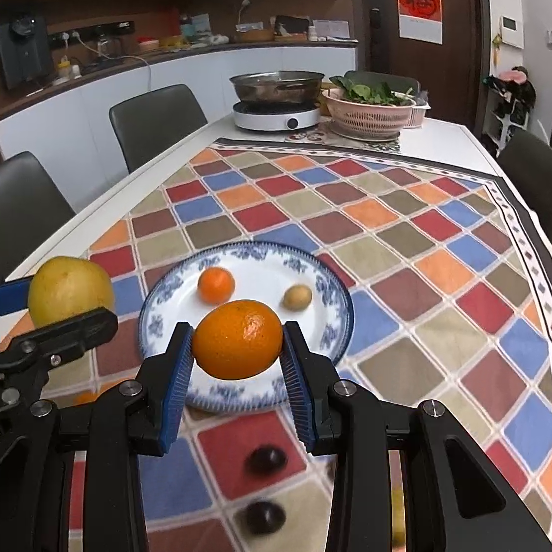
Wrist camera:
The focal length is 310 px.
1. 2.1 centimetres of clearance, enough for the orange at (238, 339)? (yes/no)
No.
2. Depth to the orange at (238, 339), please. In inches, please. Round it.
4
